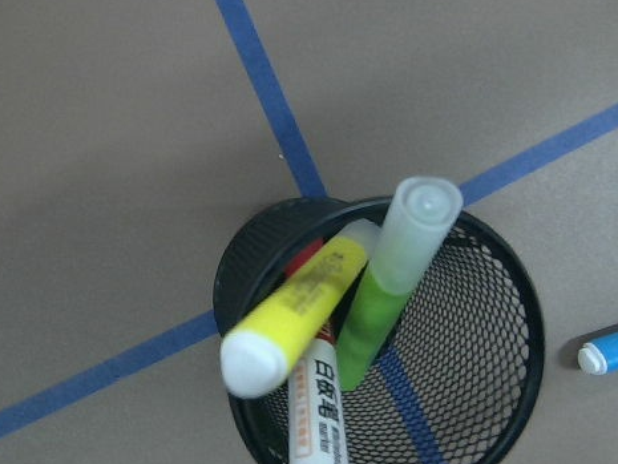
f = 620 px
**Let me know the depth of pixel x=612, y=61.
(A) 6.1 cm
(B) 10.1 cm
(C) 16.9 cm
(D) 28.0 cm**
D

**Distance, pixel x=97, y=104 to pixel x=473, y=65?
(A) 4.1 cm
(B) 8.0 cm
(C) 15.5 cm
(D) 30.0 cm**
C

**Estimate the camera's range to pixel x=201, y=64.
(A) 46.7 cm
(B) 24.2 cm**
B

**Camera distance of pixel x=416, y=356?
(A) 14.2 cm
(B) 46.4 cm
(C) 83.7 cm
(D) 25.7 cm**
D

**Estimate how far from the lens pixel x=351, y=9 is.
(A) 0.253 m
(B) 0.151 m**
A

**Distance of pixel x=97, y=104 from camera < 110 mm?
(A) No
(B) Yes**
A

